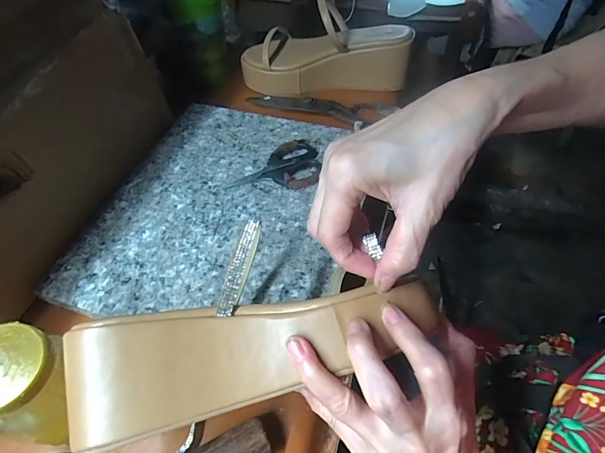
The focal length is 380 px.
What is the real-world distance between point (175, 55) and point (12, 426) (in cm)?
46.3

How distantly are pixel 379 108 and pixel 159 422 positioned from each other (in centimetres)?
43.9

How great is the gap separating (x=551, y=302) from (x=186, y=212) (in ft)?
3.21

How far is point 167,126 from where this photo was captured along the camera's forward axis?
475 mm

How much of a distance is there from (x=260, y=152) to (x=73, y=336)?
28.5cm

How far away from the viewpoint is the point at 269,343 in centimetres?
22.7

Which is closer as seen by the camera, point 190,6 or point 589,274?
point 190,6

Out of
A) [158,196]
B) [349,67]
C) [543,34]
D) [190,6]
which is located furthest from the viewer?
[543,34]

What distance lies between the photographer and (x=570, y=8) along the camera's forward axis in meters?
1.14

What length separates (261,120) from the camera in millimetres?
477

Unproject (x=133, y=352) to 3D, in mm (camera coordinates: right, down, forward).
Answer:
(-96, 71, 213)

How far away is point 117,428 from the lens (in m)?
0.20

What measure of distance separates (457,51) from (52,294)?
1197 millimetres

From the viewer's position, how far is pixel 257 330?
231 millimetres

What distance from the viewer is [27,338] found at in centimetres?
23.8

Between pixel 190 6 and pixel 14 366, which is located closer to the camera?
pixel 14 366

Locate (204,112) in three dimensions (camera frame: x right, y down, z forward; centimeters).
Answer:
(-13.0, -15.1, 49.8)

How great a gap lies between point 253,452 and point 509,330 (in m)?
0.85

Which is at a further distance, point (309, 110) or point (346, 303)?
point (309, 110)

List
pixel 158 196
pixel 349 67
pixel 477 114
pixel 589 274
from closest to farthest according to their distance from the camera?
1. pixel 477 114
2. pixel 158 196
3. pixel 349 67
4. pixel 589 274

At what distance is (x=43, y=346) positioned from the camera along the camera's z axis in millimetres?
239

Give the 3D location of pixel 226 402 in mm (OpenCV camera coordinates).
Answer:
(-44, 101, 215)

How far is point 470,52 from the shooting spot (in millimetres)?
1132
